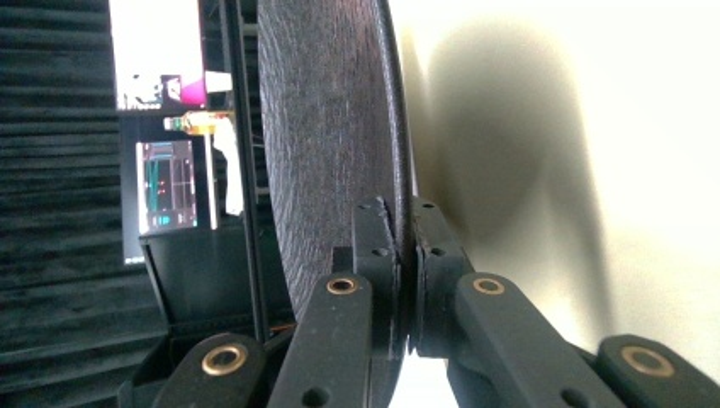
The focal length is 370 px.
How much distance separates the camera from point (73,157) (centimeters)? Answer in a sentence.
It's 171 centimetres away.
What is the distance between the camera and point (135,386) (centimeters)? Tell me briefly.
Close to 105 centimetres.
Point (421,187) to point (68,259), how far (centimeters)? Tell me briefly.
Approximately 200 centimetres.
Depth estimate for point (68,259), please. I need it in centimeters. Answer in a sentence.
It's roughly 168 centimetres from the lens.
